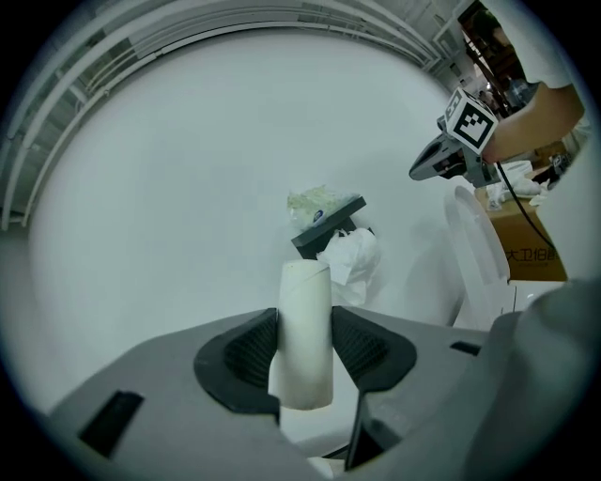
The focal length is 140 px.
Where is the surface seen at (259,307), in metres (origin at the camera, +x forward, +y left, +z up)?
(0.313, 0.103, -0.166)

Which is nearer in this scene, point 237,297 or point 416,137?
point 237,297

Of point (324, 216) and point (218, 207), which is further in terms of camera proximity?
point (218, 207)

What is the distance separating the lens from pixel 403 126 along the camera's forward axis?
0.489m

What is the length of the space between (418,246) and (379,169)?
0.305 metres

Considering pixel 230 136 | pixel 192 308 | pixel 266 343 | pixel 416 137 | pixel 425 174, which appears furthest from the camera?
pixel 416 137

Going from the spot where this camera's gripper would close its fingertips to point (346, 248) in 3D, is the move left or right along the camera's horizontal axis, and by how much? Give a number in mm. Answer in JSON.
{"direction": "right", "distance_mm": 68}

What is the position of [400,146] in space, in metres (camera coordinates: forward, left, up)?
(0.459, -0.409, 0.388)

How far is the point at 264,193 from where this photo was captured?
332 mm

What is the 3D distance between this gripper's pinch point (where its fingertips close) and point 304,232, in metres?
0.155

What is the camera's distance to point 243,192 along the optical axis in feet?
1.057

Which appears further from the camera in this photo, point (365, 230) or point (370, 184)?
point (370, 184)

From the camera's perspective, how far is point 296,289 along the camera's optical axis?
0.097 m

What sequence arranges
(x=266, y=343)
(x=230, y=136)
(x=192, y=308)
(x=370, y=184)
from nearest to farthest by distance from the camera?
(x=266, y=343), (x=192, y=308), (x=230, y=136), (x=370, y=184)

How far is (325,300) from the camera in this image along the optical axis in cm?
9.6

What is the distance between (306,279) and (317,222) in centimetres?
16.4

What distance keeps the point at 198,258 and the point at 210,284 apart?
0.219ft

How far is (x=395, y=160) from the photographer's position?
1.444 ft

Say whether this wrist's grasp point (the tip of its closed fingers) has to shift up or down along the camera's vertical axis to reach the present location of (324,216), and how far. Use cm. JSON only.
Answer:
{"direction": "up", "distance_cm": 9.3}

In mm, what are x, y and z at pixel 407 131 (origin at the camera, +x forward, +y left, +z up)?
(489, -501, 512)

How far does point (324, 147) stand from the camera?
1.233 feet

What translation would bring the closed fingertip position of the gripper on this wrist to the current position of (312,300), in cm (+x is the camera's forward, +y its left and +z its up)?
(-1.7, 0.1, 1.1)

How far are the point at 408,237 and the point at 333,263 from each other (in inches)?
14.32

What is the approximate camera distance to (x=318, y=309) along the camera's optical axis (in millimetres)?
91

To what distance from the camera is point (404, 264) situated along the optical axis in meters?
0.405

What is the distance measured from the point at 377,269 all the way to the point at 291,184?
13.37 inches

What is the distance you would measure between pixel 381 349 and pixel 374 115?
75.0 centimetres
